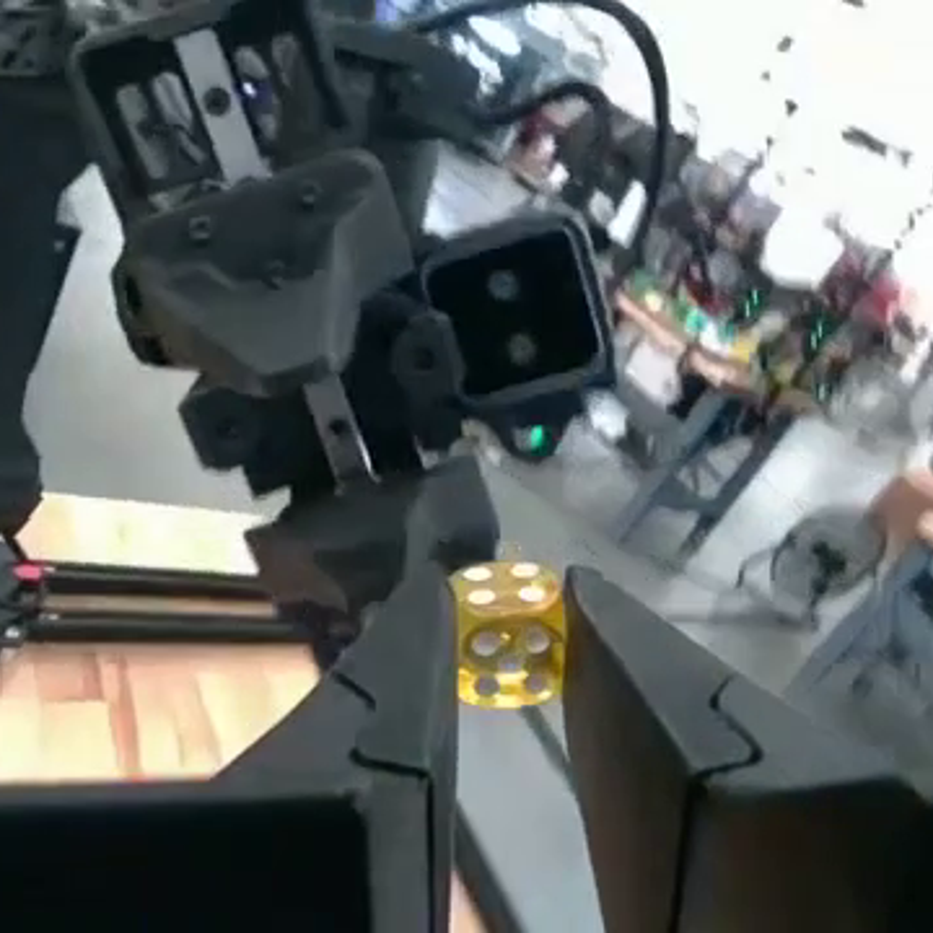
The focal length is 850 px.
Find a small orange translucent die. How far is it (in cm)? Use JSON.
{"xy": [509, 599], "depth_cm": 10.3}
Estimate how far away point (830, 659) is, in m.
3.208
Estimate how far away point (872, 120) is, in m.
4.095
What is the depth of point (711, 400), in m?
3.474
